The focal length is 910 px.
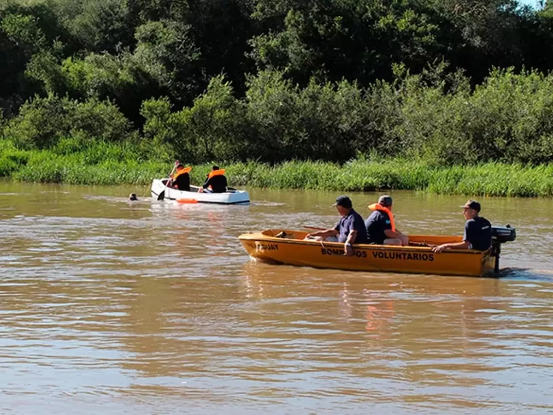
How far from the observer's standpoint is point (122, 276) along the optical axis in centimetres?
1366

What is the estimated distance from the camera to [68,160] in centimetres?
3662

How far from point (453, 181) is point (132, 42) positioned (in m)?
30.3

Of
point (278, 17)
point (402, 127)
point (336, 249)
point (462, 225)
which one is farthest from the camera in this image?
point (278, 17)

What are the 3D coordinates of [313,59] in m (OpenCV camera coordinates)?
(1.95, -7.78, 47.69)

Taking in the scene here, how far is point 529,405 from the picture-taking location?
7352 millimetres

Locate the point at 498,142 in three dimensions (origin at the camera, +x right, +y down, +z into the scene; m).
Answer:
(8.21, -2.41, 33.53)

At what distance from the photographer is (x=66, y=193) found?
1139 inches

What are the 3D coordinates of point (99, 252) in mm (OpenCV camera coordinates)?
(-3150, 801, 16188)

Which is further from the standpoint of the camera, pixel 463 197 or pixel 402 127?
pixel 402 127

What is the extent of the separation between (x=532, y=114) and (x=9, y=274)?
24.2 meters

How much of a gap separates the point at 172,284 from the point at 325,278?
2302 millimetres

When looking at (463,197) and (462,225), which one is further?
(463,197)

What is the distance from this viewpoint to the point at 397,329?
10008 millimetres

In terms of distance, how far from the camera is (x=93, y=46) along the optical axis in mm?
55438

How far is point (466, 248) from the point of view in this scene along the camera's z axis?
1344cm

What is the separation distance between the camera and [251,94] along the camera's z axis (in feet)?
132

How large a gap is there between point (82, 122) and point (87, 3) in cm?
2115

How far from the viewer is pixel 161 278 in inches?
533

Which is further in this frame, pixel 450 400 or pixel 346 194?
pixel 346 194

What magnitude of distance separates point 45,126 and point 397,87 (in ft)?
52.5

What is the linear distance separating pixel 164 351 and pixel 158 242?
878 cm

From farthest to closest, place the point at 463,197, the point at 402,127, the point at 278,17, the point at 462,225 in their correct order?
the point at 278,17 → the point at 402,127 → the point at 463,197 → the point at 462,225
